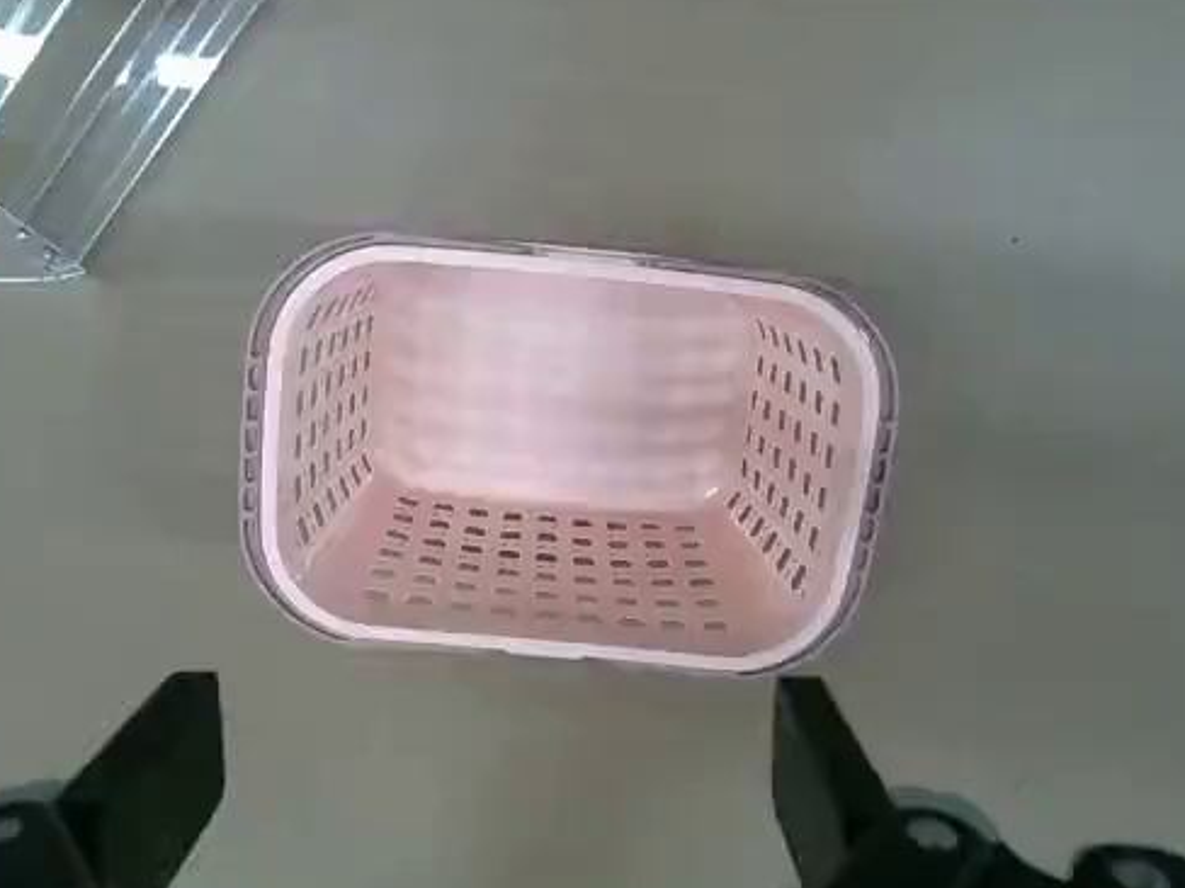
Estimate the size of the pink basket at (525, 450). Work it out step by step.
Physical span: about 29.7 cm
Edges: (245, 427), (884, 481)
Span in pixels = sqrt((884 - 245)^2 + (481 - 427)^2) = 641 px
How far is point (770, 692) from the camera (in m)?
0.658
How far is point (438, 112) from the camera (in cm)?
57.3
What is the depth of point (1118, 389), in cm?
61.6
